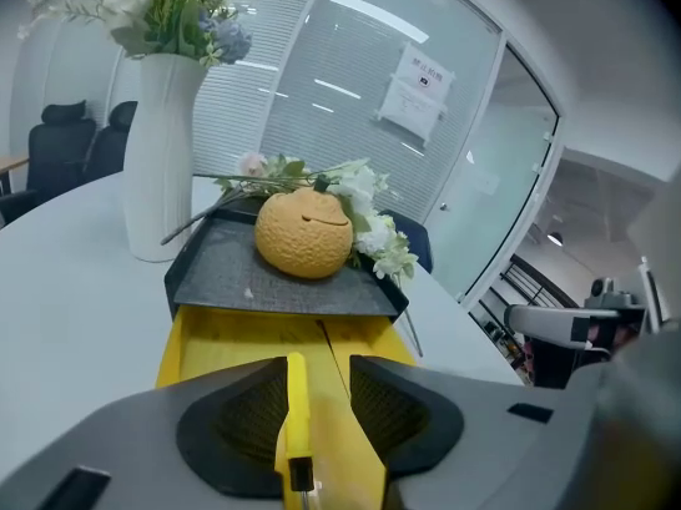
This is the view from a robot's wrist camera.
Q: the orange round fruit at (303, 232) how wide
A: 0.085 meters.
